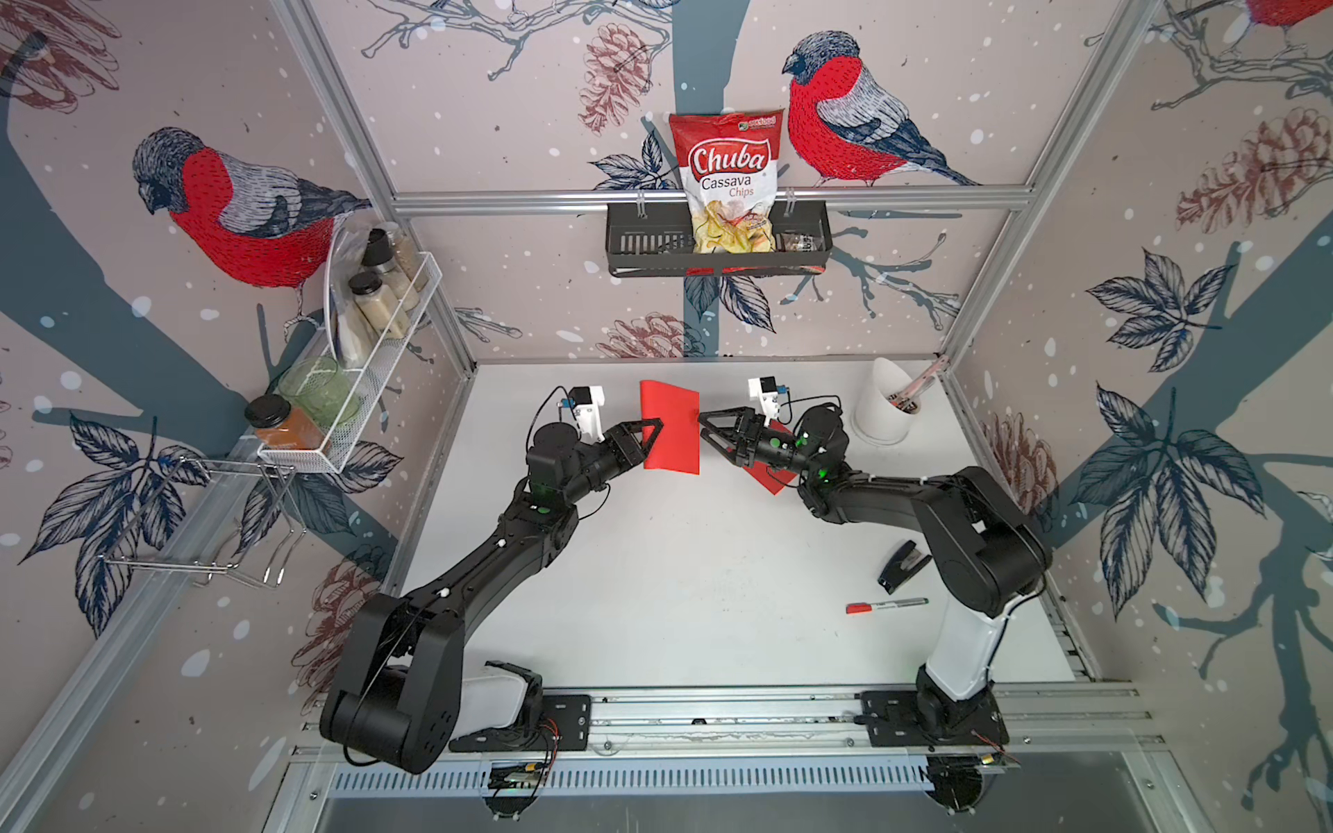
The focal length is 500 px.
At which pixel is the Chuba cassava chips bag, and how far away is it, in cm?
(728, 157), 80.9 cm
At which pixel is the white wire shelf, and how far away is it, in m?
(332, 406), 0.671 m
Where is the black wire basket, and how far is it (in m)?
(643, 239), 0.956 m
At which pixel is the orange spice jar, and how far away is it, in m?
(278, 424), 0.604 m
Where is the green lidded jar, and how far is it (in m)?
(320, 391), 0.719 m
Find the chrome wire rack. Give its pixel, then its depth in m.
(233, 521), 0.654 m
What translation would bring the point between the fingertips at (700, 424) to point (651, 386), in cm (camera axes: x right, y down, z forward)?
-8.0, -6.2, -0.3
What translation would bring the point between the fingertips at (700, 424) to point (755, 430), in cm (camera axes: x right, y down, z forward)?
8.2, 0.7, -6.3
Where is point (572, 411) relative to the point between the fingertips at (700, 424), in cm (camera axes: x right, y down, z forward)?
-19.2, -2.4, -9.1
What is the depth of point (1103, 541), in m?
0.83
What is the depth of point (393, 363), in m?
0.79
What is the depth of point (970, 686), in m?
0.62
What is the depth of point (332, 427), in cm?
65.1
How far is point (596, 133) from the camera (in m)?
0.89
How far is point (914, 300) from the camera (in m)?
1.20
